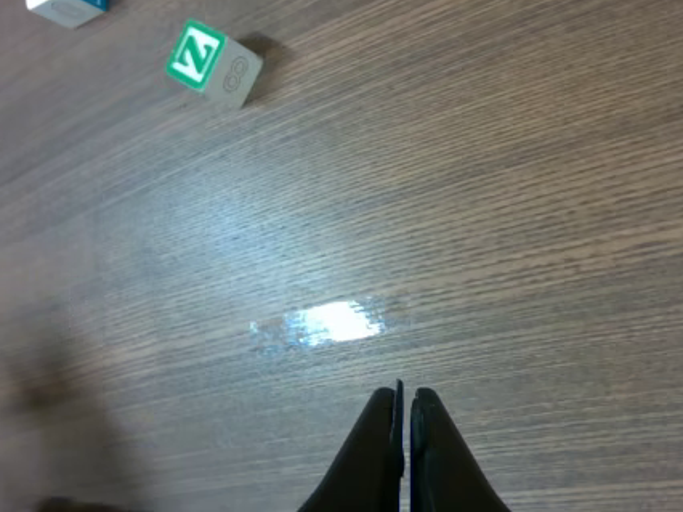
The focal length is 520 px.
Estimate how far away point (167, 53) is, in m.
0.305
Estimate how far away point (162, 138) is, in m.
0.300
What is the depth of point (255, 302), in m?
0.267
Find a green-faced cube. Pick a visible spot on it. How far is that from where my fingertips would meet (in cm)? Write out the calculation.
Where the fingertips would meet: pixel (404, 412), depth: about 9.5 cm
Green-faced cube: pixel (212, 63), depth: about 25.7 cm
Forward = object depth - fingertip depth = 25.7 - 9.5 = 16.2 cm
Right of the fingertips: about -9.5 cm
Down from the fingertips: about -11.3 cm
Total distance = sqrt(forward^2 + right^2 + down^2) = sqrt(16.2^2 + (-9.5)^2 + (-11.3)^2) = 21.9 cm
